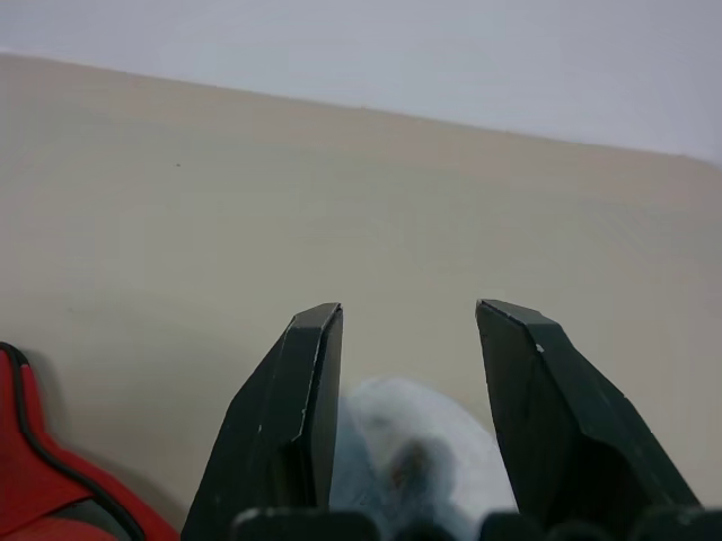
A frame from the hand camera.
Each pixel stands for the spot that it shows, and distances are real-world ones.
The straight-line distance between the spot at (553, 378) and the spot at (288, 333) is 43 millimetres.
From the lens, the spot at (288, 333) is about 78 millimetres away.
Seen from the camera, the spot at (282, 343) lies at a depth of 75 millimetres.
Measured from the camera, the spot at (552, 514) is 66 millimetres away.
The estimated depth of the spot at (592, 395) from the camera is 64 millimetres.
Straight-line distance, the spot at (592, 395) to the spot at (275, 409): 45 millimetres.
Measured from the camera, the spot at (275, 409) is 63 millimetres away.
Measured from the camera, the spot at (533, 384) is 71 millimetres away.
